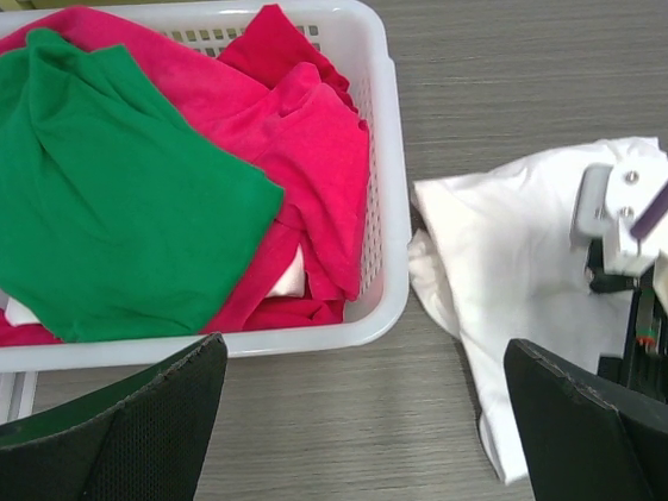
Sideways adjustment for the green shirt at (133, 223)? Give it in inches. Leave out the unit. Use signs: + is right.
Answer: -5.8
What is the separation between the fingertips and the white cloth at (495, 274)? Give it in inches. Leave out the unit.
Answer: 8.9
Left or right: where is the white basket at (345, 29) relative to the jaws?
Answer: left
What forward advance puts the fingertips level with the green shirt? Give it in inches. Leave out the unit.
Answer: 5.2
